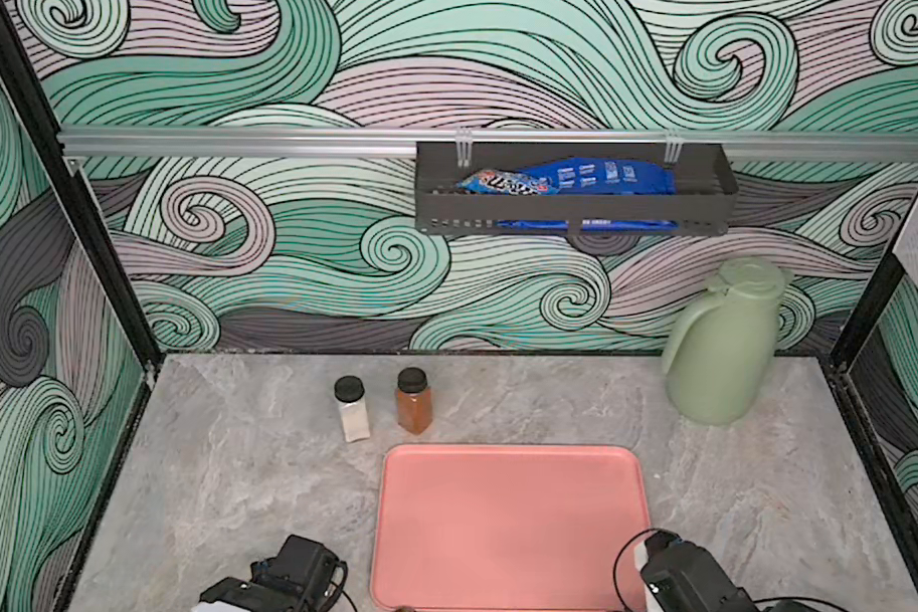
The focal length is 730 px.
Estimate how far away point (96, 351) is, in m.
1.113
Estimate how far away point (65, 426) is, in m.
1.025
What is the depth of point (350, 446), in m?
1.111
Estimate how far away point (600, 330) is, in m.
1.255
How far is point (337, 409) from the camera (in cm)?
107.5
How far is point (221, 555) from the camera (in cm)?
98.8
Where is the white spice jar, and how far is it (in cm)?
(349, 389), 105.9 cm
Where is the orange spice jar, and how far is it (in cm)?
(414, 396), 107.7 cm
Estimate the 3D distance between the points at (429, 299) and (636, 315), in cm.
34.9
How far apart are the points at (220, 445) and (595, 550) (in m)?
0.582
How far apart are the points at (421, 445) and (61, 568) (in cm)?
52.9
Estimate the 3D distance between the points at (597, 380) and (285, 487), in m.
0.529
